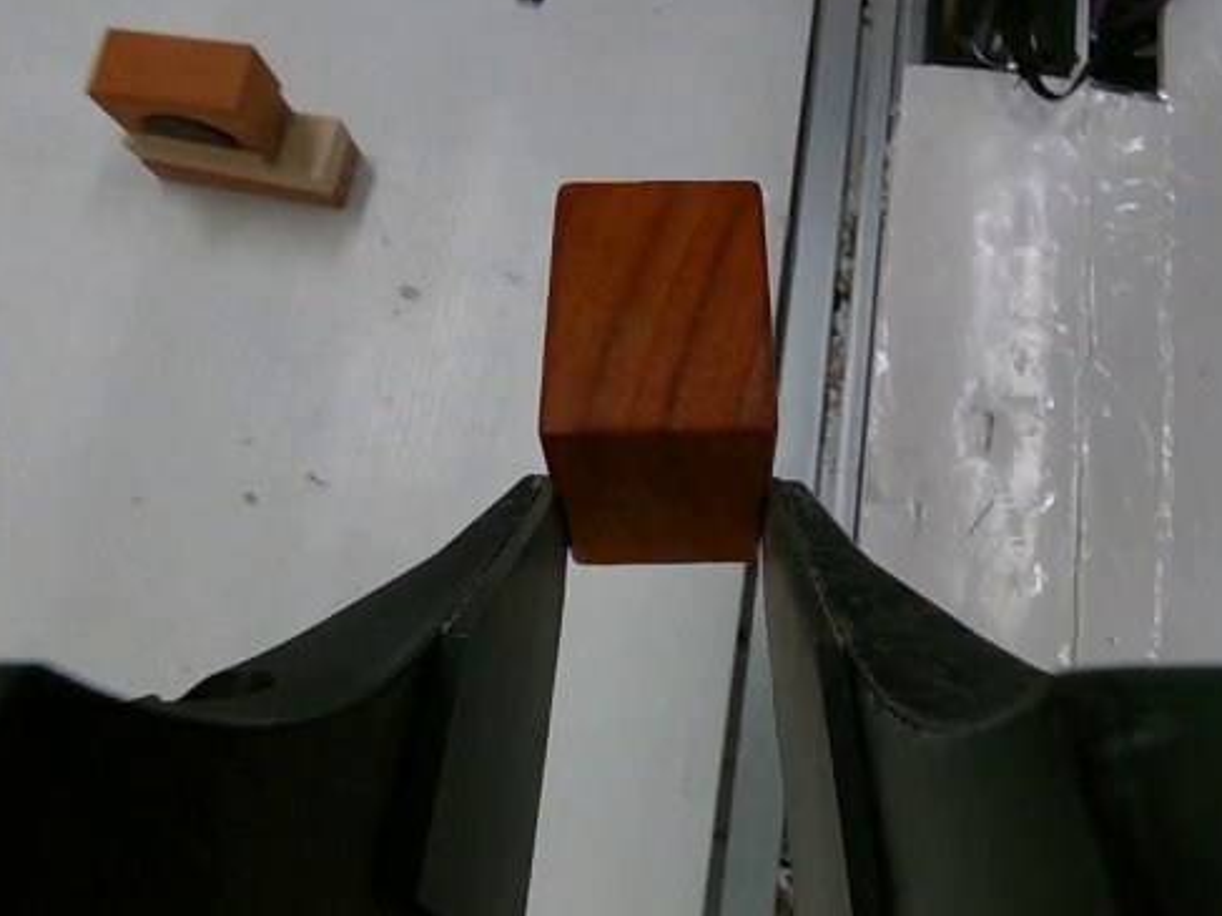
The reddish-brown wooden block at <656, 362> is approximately 3.0 cm in width.
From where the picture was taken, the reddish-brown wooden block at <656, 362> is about 12.7 cm away.
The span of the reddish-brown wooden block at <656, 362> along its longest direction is 5.7 cm.
